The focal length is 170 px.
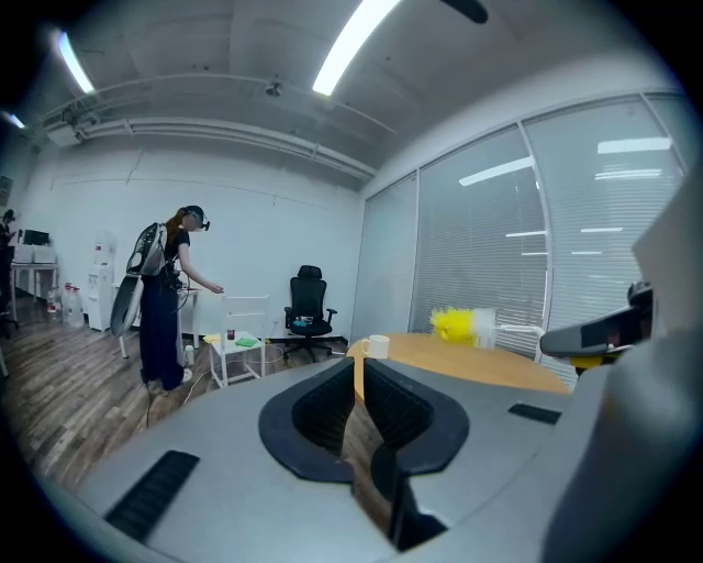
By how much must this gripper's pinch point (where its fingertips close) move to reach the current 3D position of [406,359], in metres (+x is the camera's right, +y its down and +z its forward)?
(0.217, 0.300, 0.557)

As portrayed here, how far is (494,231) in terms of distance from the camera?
0.949m

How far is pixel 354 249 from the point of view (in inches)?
104.10

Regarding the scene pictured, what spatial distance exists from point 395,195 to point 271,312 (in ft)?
7.501

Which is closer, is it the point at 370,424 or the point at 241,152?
the point at 370,424

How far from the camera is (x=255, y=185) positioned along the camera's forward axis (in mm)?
1982

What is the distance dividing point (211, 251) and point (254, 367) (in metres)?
1.547

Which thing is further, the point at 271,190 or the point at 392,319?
the point at 271,190

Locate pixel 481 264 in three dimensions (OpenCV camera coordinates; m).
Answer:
(0.910, -0.100, 1.029)

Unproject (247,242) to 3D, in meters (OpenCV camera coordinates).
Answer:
(-1.450, -0.484, 1.982)

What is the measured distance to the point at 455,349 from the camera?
809mm

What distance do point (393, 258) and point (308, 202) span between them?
1577 millimetres

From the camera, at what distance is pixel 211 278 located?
5.734 ft

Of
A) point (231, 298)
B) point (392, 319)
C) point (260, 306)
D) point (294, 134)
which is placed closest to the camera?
point (231, 298)

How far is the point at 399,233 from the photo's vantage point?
1807mm

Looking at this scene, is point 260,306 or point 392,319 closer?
point 260,306

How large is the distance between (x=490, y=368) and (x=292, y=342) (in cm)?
234.8

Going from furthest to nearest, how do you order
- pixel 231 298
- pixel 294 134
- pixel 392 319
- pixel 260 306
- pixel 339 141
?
1. pixel 339 141
2. pixel 294 134
3. pixel 392 319
4. pixel 260 306
5. pixel 231 298

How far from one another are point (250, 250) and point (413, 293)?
2087 mm

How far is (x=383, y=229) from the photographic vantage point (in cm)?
206.4

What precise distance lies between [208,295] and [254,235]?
99.7 cm

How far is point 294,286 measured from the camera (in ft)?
7.153

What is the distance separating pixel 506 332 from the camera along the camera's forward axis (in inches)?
32.13

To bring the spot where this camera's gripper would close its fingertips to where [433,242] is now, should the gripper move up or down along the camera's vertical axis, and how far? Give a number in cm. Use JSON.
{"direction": "up", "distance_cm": 38.2}

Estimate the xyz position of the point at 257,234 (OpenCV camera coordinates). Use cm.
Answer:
(-133.7, -59.6, 203.9)

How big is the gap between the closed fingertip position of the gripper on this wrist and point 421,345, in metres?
0.886

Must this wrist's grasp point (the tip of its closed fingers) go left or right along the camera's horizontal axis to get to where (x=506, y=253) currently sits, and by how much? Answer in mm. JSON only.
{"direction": "right", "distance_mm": 999}
